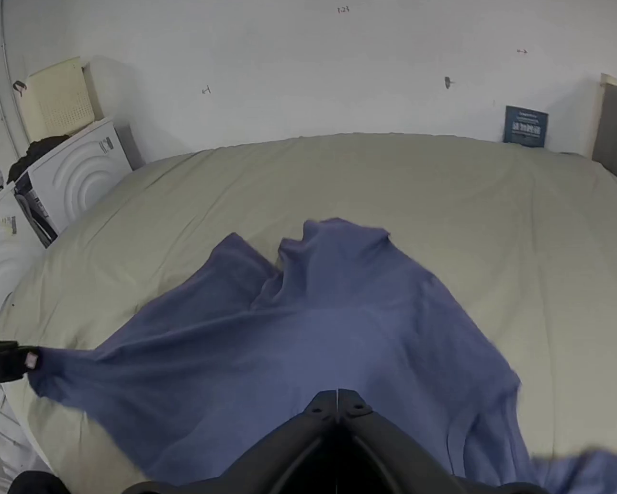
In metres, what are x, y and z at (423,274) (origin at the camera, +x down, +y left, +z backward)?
(0.032, -0.140, -0.310)

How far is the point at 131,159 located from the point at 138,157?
74 mm

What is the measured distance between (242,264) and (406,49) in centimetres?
89.0

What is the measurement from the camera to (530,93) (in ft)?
2.115

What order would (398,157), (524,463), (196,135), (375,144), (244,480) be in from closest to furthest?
(244,480) → (524,463) → (398,157) → (375,144) → (196,135)

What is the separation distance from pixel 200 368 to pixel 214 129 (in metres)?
1.177

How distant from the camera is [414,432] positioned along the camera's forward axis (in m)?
0.182

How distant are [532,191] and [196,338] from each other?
2.177 feet

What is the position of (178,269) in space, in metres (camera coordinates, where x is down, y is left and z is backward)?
(0.035, 0.225, -0.439)

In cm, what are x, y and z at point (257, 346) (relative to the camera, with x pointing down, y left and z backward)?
(10.7, 5.8, -28.3)

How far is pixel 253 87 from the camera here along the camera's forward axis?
996 millimetres

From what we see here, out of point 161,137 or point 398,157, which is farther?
point 161,137

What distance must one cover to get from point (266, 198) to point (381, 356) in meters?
0.429

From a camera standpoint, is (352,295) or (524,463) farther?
(352,295)

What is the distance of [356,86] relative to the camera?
88.1cm

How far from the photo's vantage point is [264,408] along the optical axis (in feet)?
0.737

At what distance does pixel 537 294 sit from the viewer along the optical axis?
10.21 inches

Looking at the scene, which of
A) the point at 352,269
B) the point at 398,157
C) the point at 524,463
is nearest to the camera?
the point at 524,463

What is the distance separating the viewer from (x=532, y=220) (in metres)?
0.367

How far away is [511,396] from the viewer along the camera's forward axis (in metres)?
0.180

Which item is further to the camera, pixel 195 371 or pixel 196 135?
pixel 196 135

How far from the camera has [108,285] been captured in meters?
0.460

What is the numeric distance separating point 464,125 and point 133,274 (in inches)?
42.77
